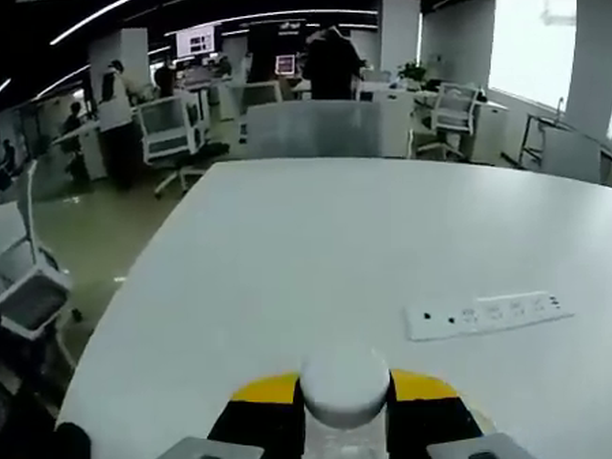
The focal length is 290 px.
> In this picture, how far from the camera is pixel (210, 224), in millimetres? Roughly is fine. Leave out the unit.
541
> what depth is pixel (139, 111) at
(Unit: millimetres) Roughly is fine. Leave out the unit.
2003
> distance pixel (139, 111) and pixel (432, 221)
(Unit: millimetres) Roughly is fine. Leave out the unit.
2453
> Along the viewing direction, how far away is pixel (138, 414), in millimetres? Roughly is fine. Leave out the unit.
229
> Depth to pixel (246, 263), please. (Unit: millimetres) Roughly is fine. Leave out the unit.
438
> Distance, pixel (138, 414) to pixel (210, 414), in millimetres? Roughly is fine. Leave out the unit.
92
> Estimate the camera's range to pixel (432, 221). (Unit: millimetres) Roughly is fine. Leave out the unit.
510
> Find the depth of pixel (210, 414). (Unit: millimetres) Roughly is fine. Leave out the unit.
239
